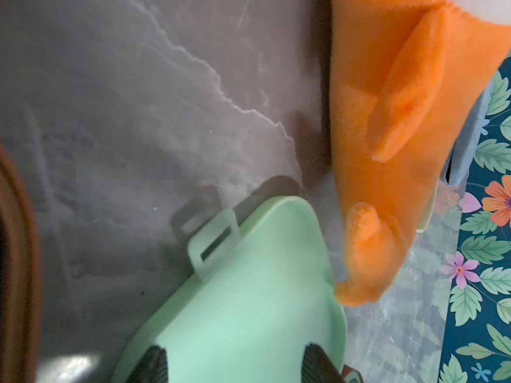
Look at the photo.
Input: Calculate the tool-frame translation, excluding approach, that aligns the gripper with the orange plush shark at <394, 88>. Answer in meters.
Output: 0.053 m to the right, 0.064 m up.
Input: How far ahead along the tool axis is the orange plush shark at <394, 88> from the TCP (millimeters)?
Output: 49 mm.
